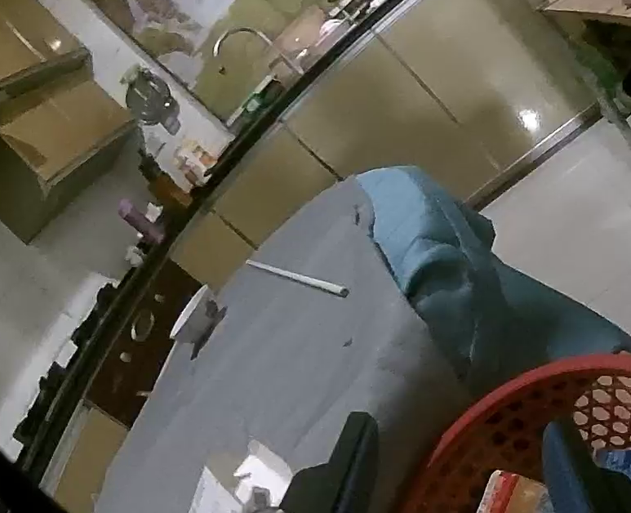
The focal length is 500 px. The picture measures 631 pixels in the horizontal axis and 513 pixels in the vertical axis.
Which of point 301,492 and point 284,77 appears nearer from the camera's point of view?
point 301,492

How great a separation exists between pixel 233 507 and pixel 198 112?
227.8 centimetres

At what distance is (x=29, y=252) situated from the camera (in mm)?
1790

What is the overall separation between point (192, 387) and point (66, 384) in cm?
48.7

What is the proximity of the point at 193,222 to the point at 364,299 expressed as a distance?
4.617 feet

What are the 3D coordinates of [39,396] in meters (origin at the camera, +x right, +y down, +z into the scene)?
(-0.770, 0.344, 1.170)

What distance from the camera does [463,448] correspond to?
1.018 ft

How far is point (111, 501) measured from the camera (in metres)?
0.770

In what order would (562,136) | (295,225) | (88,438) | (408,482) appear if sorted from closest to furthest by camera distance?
(408,482), (295,225), (88,438), (562,136)

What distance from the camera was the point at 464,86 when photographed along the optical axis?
1488 mm

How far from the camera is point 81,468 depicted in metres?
0.910

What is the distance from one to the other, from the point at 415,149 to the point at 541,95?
0.455 m

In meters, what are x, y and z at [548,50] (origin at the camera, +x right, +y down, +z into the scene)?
(0.701, -0.677, 1.375)

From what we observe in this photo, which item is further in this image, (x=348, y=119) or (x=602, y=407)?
(x=348, y=119)

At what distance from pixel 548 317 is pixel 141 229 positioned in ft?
5.687

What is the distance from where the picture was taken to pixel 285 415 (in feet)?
1.381

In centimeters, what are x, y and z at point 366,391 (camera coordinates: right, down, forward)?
(3.2, 9.0, 32.7)

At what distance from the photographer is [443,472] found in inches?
12.19

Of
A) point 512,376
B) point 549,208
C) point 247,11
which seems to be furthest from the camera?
point 247,11

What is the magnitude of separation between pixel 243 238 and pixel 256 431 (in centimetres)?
147.2

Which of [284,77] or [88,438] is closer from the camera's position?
[88,438]

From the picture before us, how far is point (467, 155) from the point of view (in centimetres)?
160.6

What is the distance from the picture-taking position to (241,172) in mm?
1758
